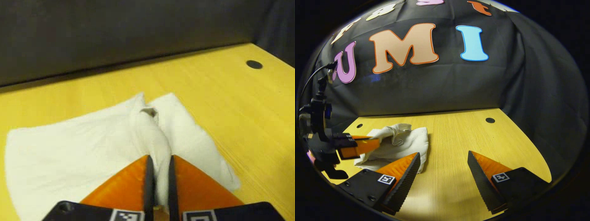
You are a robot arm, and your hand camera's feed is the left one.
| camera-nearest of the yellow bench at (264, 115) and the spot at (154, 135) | spot at (154, 135) |
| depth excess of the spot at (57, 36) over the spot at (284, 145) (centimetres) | 7.0 |
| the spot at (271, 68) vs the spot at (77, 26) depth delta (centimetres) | 13.0 |
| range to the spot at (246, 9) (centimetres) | 44.4 |
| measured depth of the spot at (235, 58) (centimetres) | 51.8 |
